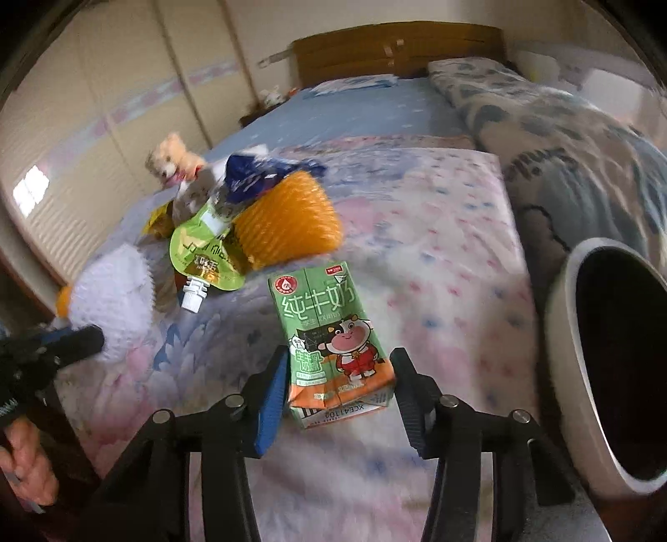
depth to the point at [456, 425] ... 0.064 m
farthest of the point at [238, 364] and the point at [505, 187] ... the point at [505, 187]
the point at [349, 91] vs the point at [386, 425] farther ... the point at [349, 91]
